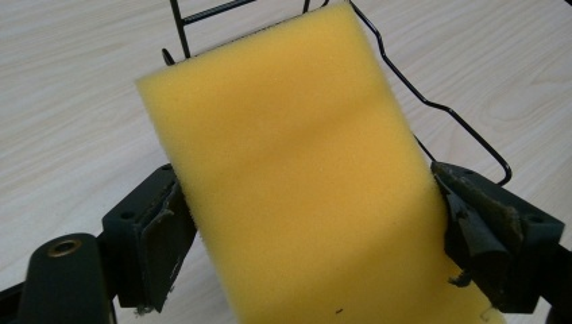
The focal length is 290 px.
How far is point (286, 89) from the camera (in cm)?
7.9
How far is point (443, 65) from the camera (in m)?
0.281
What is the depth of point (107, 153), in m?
0.215
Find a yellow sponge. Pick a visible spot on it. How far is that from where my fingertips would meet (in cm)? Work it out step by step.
Where the fingertips would meet: pixel (311, 181), depth ≈ 11.4 cm
Yellow sponge: pixel (315, 199), depth ≈ 7.8 cm
Ahead = object depth - fingertip depth = 7.8 - 11.4 = -3.6 cm
Right of the fingertips ≈ -0.2 cm
Down from the fingertips ≈ 0.2 cm
Total distance = √(ahead² + right² + down²) = √((-3.6)² + (-0.2)² + 0.2²) = 3.6 cm
